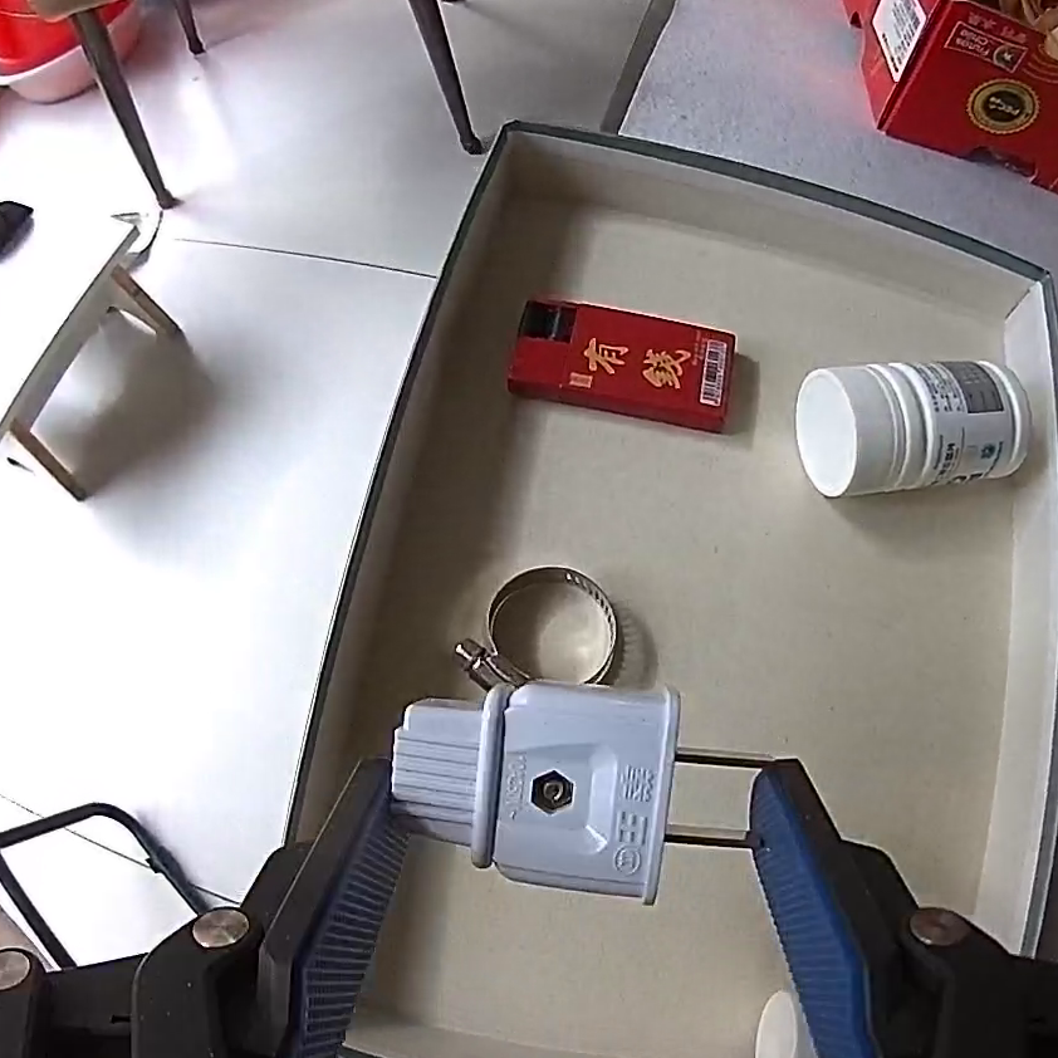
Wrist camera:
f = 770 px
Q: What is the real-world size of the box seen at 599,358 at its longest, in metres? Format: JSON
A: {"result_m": 0.066}
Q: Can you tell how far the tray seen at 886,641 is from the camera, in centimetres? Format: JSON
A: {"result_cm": 22.7}
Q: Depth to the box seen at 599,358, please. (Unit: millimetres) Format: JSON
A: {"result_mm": 230}
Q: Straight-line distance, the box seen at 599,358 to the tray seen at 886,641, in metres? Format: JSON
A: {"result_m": 0.125}
